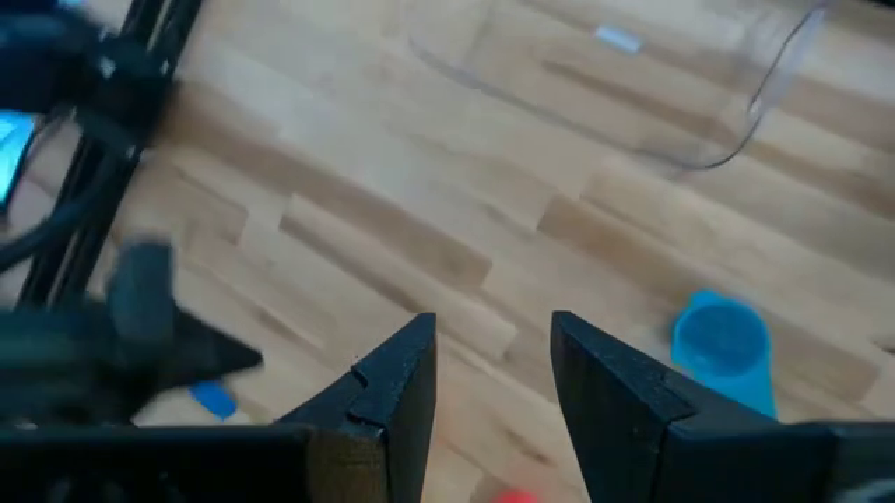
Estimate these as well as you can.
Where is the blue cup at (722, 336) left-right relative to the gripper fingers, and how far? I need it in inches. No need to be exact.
Looks like 8 in right.
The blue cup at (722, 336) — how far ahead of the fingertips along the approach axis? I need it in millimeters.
That'd be 217 mm.
